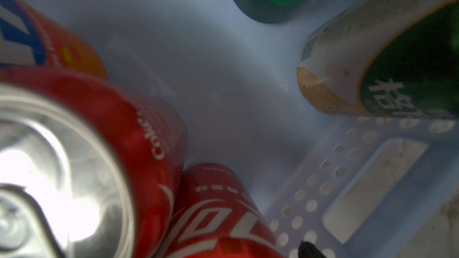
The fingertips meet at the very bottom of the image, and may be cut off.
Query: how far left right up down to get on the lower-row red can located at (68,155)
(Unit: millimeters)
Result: 37 mm to the left; 65 mm up.
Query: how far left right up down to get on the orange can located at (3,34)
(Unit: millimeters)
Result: 70 mm to the left; 89 mm up.
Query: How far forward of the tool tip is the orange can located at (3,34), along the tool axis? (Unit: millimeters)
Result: 6 mm.
